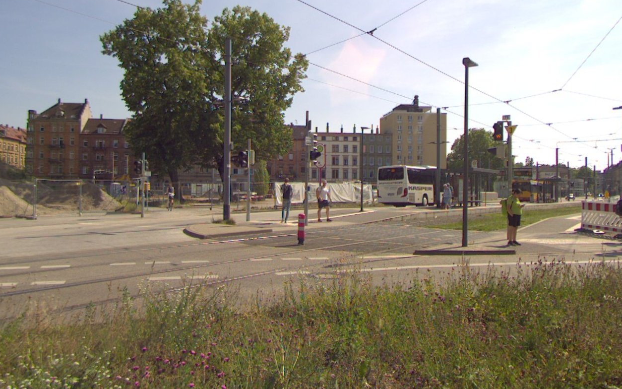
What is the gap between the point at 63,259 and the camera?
9.68 meters

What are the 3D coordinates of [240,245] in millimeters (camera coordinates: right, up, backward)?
(-1775, -1226, -12145)

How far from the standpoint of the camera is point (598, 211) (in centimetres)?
1947

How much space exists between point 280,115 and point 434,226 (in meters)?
37.1

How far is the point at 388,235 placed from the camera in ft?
50.3

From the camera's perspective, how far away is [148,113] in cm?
4860

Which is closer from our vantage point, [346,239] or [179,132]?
[346,239]

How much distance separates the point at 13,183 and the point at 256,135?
23845 mm

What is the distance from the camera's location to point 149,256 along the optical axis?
10.2 meters

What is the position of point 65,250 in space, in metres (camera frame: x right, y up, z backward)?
(-5.59, -1.22, -10.84)

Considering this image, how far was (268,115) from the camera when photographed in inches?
2198

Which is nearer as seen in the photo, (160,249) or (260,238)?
(160,249)

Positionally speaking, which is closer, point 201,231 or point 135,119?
point 201,231

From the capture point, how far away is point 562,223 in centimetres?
1938

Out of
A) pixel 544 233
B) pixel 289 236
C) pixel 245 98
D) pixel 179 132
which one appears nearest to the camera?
pixel 289 236

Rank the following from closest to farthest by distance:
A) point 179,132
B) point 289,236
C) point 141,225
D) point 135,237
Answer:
point 135,237, point 289,236, point 141,225, point 179,132

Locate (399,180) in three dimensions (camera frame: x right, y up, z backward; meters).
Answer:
(6.59, 0.99, -37.19)

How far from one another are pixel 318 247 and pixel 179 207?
70.8 feet

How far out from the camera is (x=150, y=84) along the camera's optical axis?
44.8 meters

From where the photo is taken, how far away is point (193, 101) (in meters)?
48.4

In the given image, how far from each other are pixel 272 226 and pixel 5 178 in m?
28.4

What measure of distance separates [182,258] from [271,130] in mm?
41503

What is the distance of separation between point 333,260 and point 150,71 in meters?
40.1
